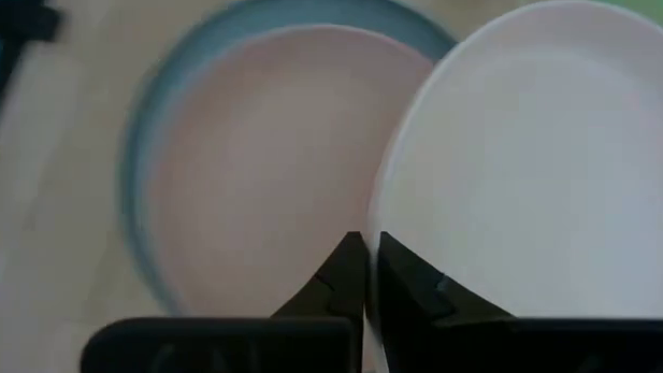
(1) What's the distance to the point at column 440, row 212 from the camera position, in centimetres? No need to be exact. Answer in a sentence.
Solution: The point at column 440, row 212 sits 13 cm from the camera.
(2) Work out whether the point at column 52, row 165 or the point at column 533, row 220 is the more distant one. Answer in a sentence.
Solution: In this photo, of the point at column 52, row 165 and the point at column 533, row 220, the more distant one is the point at column 52, row 165.
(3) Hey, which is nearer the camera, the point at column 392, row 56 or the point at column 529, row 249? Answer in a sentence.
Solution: Between the point at column 392, row 56 and the point at column 529, row 249, the one more in the foreground is the point at column 529, row 249.
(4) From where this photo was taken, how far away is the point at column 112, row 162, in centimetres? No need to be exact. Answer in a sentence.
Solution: Measured from the camera, the point at column 112, row 162 is 25 cm away.
